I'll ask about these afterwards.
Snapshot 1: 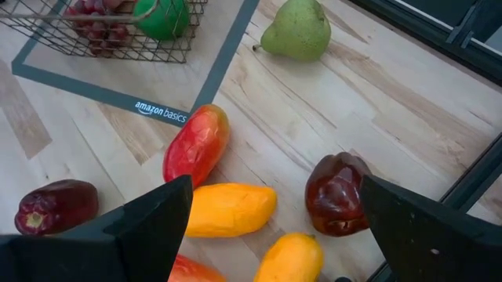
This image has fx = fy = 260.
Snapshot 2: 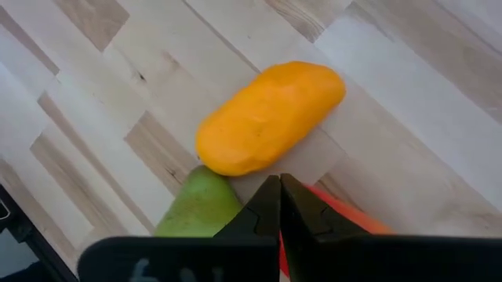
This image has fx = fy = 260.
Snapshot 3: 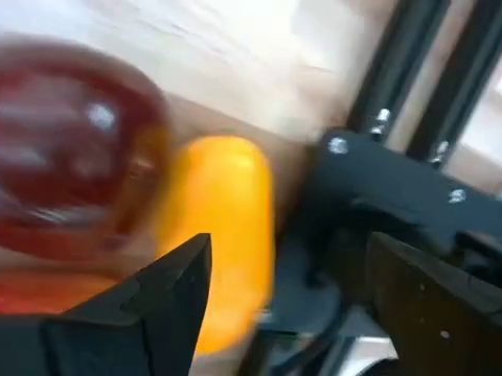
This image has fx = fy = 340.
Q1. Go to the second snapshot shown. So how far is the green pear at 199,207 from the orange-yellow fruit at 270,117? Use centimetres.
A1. Looks like 7.6 centimeters.

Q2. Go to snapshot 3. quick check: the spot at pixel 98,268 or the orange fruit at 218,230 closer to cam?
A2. Going with the orange fruit at 218,230.

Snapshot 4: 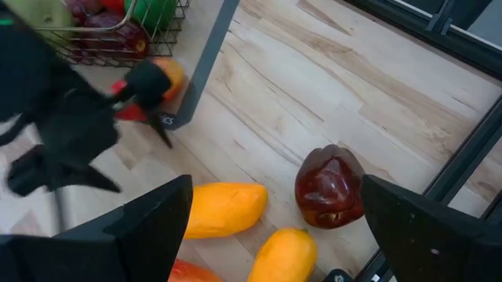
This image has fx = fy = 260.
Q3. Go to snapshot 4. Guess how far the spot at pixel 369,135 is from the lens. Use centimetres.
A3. Roughly 31.3 centimeters from the viewpoint.

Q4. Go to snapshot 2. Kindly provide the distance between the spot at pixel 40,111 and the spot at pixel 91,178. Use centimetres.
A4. My estimate is 9.1 centimeters.

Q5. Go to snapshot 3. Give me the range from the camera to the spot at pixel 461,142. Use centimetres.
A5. About 23.6 centimeters from the camera.

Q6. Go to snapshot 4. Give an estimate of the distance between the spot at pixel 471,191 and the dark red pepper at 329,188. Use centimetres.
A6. Roughly 16.7 centimeters.

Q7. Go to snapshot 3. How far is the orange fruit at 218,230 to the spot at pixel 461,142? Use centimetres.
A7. Roughly 19.0 centimeters.

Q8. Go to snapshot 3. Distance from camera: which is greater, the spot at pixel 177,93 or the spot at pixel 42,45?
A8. The spot at pixel 177,93, it's more distant.

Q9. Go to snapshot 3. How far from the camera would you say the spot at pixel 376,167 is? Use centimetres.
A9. Its depth is about 18.2 centimeters.

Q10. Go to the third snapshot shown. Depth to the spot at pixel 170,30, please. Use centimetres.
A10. Approximately 15.3 centimeters.

